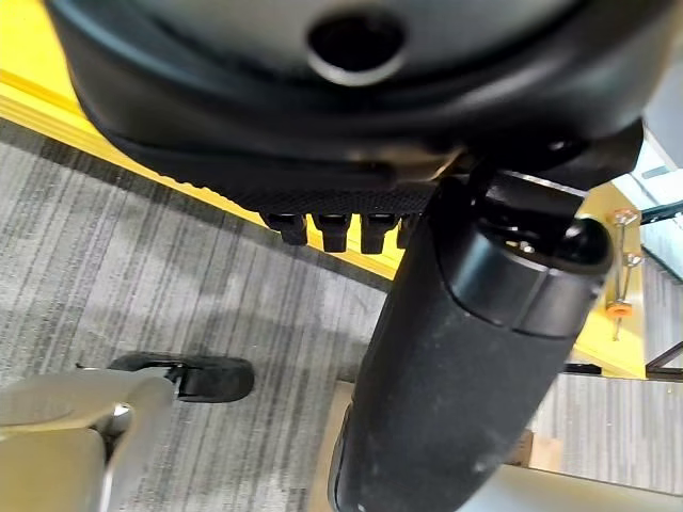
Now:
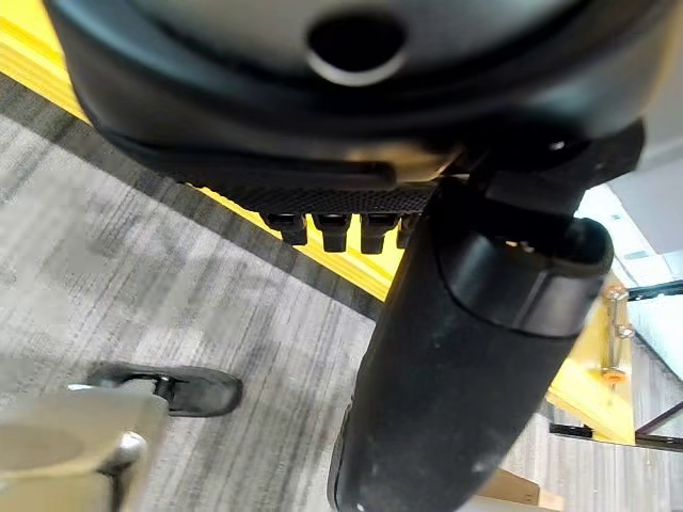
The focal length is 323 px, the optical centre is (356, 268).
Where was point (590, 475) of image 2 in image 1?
[603, 409]
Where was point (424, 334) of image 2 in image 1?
on the gripper
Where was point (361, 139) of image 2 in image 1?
on the gripper
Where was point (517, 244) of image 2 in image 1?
on the gripper
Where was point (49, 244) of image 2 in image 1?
out of view
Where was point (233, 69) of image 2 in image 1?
on the gripper
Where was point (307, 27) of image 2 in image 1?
on the gripper
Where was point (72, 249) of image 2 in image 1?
out of view
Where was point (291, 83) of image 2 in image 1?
on the gripper
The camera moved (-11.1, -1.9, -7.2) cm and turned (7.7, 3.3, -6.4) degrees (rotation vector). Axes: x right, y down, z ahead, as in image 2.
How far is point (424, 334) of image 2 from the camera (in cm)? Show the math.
Same point in image 1: it moves with the camera, so can't triangulate
Depth by eye ≈ 6.4 cm
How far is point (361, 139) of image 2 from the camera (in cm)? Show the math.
Same point in image 1: it moves with the camera, so can't triangulate
Depth by eye ≈ 5.2 cm
